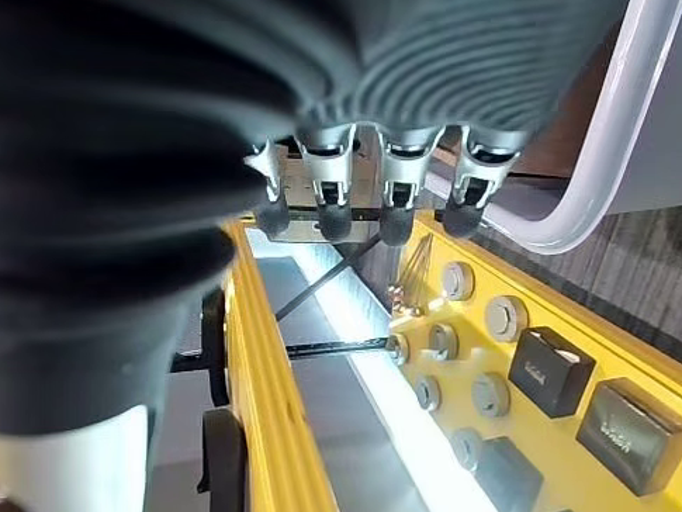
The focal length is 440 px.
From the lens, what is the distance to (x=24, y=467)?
0.06m

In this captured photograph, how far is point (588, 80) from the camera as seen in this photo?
0.34m

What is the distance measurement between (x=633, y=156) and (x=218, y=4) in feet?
1.18

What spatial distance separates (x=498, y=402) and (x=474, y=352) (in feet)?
0.36

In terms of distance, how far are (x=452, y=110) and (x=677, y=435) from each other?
56.4cm

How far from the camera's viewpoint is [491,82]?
9.6 cm

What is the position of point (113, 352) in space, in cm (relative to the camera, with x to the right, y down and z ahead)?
(-3.2, 1.3, 6.0)

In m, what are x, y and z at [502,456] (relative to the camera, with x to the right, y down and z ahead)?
(0.289, 0.358, 0.761)

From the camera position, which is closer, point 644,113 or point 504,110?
point 504,110

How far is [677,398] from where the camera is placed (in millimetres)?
510

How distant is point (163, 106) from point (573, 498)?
2.529ft

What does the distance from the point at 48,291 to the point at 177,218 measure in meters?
0.02

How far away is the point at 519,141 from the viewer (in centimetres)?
13.2

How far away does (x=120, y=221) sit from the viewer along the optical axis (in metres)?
0.05

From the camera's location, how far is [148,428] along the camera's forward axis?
7.3cm

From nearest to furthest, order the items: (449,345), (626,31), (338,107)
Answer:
(338,107) < (626,31) < (449,345)

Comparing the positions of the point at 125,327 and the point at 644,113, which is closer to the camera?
the point at 125,327

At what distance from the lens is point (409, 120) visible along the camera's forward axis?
109mm

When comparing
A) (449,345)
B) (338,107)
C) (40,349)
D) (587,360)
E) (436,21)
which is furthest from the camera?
(449,345)

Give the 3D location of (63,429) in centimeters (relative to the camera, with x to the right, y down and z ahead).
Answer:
(-3.9, 2.4, 5.9)

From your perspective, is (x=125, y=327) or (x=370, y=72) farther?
(x=370, y=72)

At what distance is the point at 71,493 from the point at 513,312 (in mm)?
696

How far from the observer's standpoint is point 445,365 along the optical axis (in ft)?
3.02
